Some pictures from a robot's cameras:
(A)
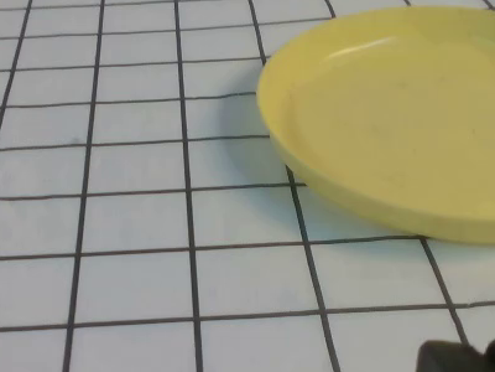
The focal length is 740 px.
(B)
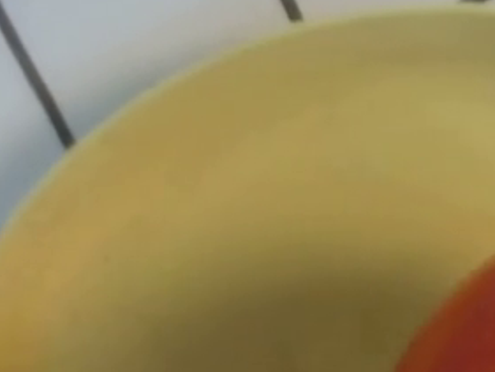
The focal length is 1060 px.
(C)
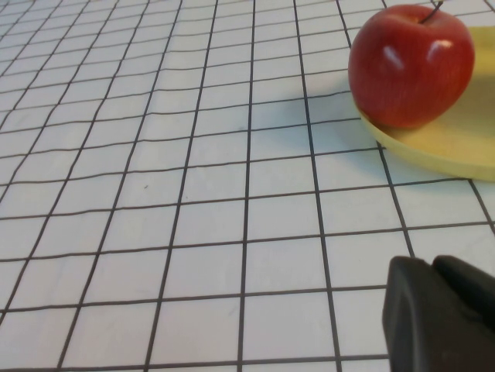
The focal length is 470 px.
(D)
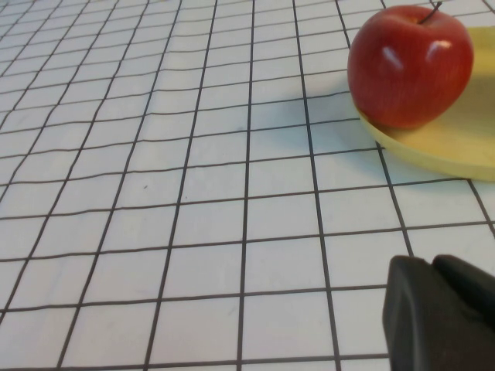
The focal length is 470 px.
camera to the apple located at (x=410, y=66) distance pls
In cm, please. about 29.1 cm
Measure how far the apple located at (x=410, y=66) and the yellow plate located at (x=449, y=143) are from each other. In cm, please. about 6.7 cm
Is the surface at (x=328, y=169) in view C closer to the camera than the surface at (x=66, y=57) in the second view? no
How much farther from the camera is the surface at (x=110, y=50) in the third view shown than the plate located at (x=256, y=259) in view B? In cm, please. 33.2 cm
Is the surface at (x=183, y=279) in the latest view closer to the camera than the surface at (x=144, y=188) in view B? no
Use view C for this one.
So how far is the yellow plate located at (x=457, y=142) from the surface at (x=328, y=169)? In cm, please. about 8.8 cm
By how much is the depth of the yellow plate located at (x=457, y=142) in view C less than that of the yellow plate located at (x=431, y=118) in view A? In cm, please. 6.0 cm
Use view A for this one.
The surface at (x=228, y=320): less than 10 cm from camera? no
